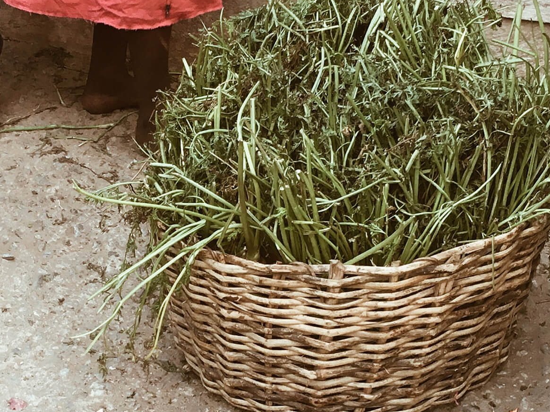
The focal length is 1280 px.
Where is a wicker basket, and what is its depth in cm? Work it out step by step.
Location: (354, 329)
Edges: (181, 350), (523, 302)
Apparent size = sqrt((523 - 181)**2 + (350 - 302)**2) = 345 px
Real size ~ 51.0 cm
Depth = focal length * real size / apparent size = 1280 * 51.0 / 345 = 189.2 cm
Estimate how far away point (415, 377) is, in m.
1.92
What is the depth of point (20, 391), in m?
2.03
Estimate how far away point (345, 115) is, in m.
1.96
